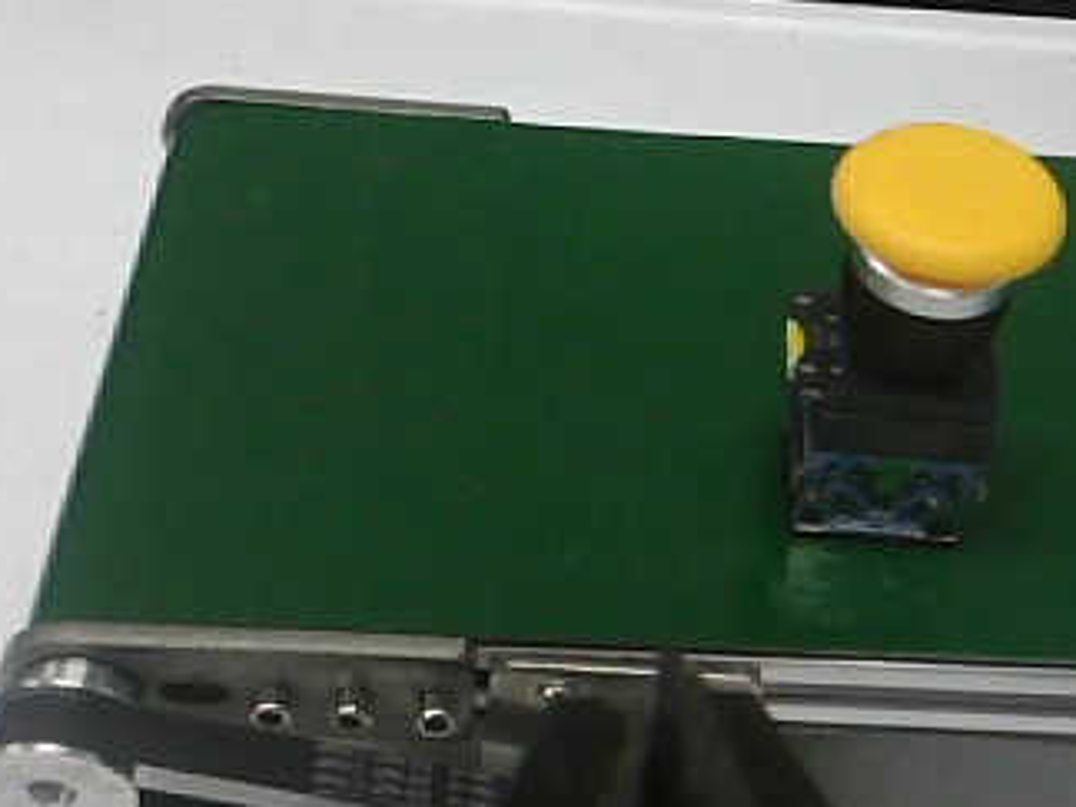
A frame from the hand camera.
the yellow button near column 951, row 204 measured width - 3.7 centimetres
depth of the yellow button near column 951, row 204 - 26.6 centimetres
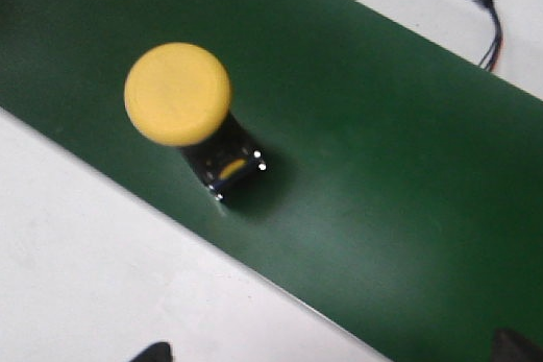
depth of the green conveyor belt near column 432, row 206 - 24.8 centimetres
